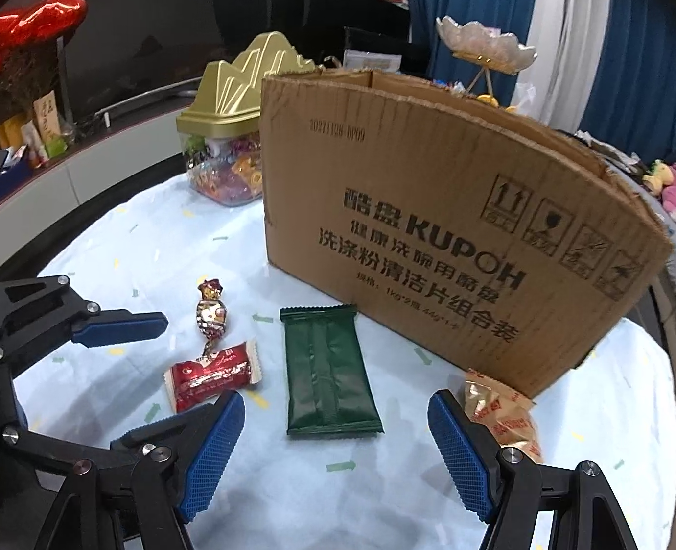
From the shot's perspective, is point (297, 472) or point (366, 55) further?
point (366, 55)

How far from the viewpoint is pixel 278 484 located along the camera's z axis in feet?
0.419

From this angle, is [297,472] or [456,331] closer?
[297,472]

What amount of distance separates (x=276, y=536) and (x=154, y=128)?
126.0 centimetres

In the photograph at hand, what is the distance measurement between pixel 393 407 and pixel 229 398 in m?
0.104

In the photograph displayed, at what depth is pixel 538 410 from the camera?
0.165 m

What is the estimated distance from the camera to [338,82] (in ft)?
0.675

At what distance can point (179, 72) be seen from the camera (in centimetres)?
106.4

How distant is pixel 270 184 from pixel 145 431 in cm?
15.9

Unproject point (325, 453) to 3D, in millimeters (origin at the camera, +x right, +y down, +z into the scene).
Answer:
(-7, 96, 143)

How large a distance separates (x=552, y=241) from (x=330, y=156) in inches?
4.60

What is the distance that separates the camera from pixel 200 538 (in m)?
0.098

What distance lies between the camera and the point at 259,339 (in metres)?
0.194

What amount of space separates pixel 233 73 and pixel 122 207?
212 millimetres

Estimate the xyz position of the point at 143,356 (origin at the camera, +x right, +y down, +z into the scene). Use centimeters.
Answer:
(-13.6, 5.3, 17.3)

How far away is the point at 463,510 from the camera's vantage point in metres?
0.119

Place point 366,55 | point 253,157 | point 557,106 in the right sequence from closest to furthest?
point 253,157 → point 366,55 → point 557,106

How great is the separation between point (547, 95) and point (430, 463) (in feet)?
8.355

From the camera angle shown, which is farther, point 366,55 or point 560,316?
point 366,55

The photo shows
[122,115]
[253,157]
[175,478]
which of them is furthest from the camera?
[122,115]

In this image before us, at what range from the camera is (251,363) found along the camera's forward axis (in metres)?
0.168

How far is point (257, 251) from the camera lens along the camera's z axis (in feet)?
0.855

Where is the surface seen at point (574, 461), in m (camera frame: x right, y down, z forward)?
(0.170, 0.125, 0.133)
